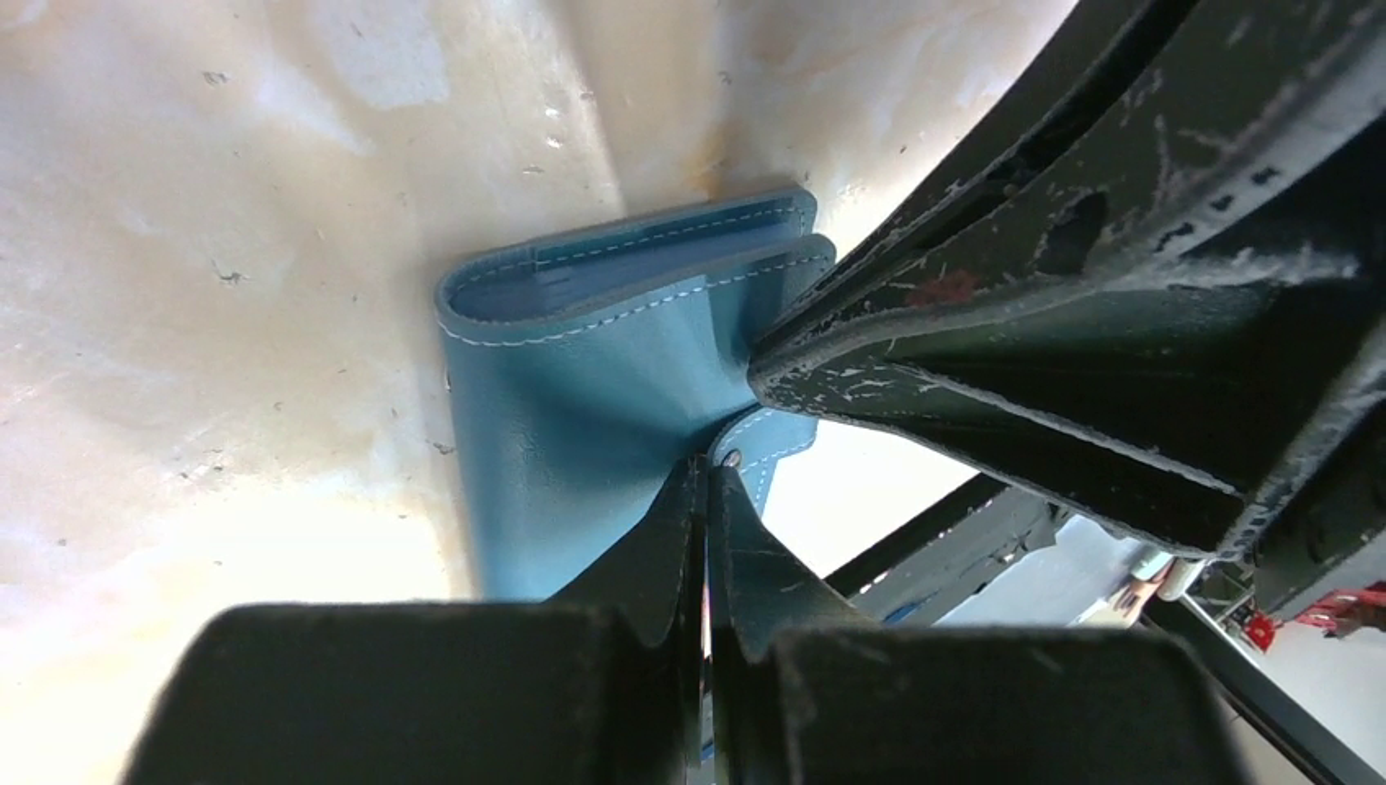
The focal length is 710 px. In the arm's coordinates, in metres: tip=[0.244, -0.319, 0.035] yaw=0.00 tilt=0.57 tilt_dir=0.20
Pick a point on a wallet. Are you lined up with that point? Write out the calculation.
Wallet: at (572, 393)
Where the gripper would land: (654, 421)
Error right in the picture ≈ -0.022 m
Error up in the picture ≈ 0.029 m
Picture right, in the arm's axes = (cos(yaw), sin(yaw)) = (cos(0.00), sin(0.00)) = (1.000, 0.000)
Picture up, in the arm's axes = (-sin(yaw), cos(yaw)) = (0.000, 1.000)
Move = error right × picture right + error up × picture up = -0.022 × (1.000, 0.000) + 0.029 × (0.000, 1.000) = (-0.022, 0.029) m
New position = tip + move = (0.244, -0.319) + (-0.022, 0.029) = (0.222, -0.290) m
Distance to move = √((-0.022)² + 0.029²) = 0.036 m
Lined up (within 0.02 m)? 0.036 ≥ 0.02, so no
